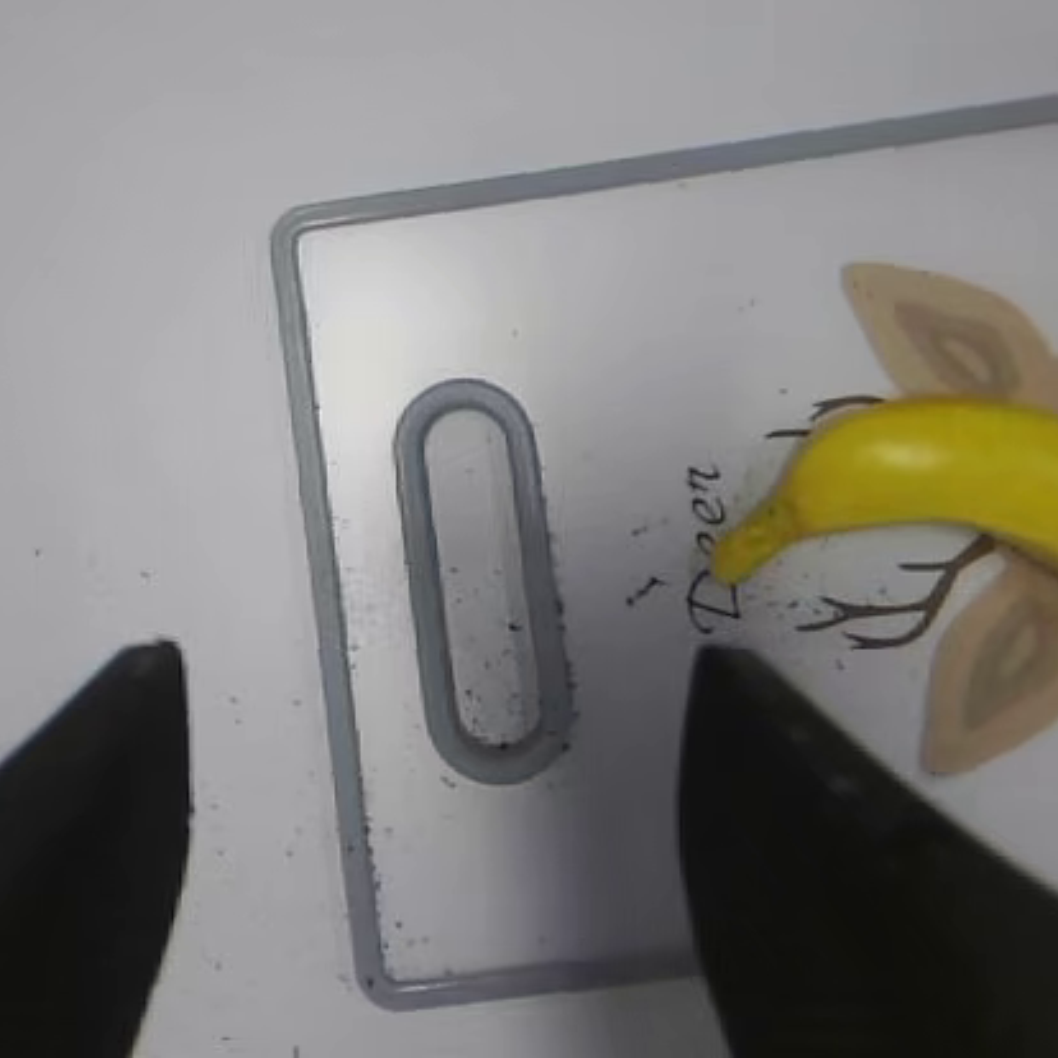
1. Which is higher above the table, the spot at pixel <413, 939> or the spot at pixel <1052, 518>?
The spot at pixel <1052, 518>
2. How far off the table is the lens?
35.8 cm
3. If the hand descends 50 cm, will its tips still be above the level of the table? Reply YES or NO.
NO
